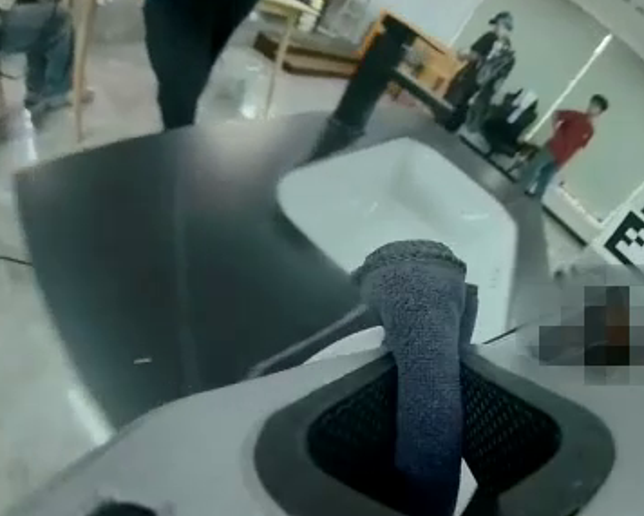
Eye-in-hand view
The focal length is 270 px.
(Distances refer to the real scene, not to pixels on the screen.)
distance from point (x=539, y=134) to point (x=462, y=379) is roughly 169 in
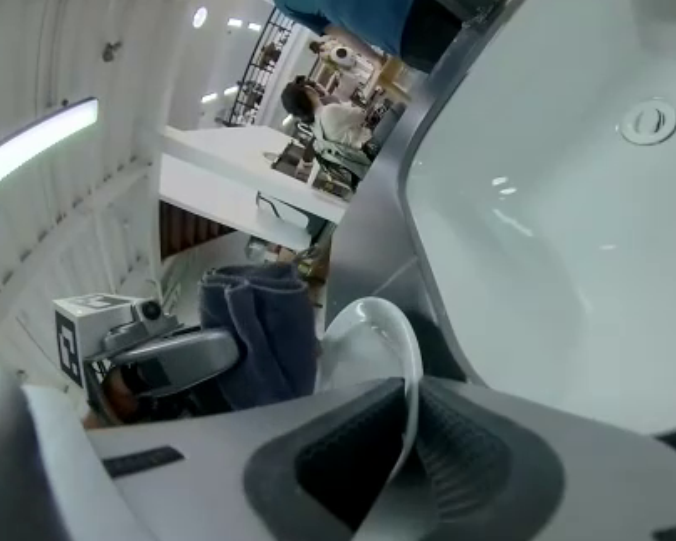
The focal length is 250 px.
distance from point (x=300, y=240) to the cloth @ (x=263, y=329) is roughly 148 in
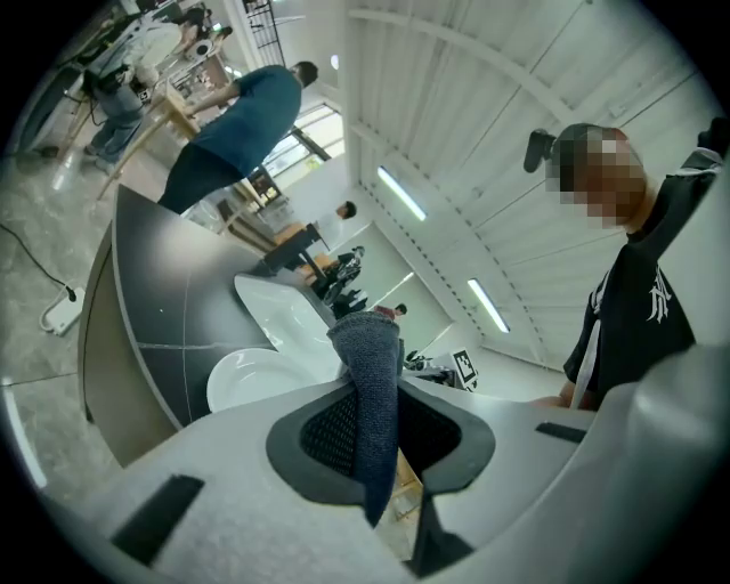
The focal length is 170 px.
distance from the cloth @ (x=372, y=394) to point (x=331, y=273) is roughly 117 in
